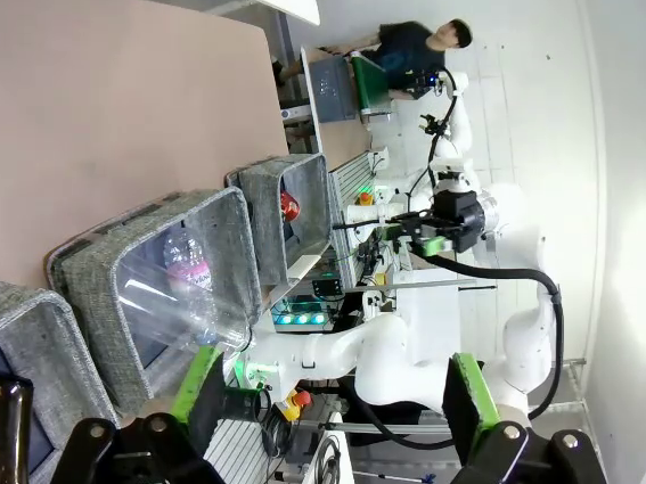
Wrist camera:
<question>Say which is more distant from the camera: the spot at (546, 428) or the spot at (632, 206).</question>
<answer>The spot at (546, 428).</answer>
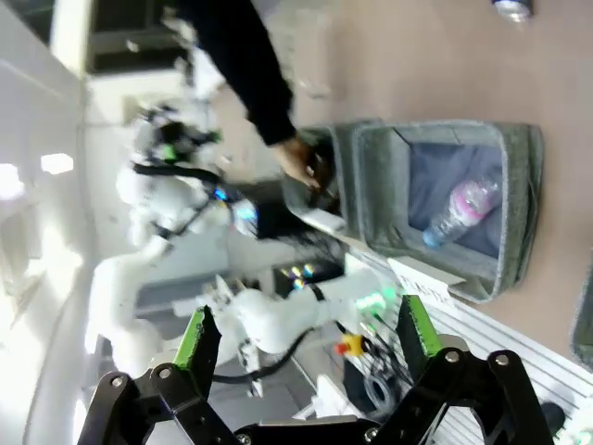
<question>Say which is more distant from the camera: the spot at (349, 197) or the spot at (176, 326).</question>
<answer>The spot at (176, 326).</answer>
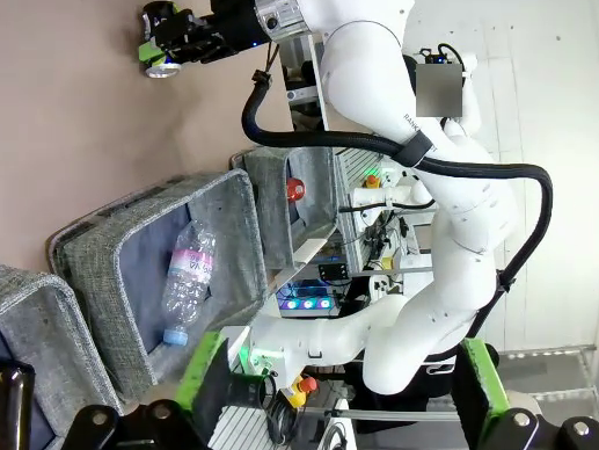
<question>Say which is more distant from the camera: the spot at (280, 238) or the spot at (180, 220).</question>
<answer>The spot at (280, 238).</answer>
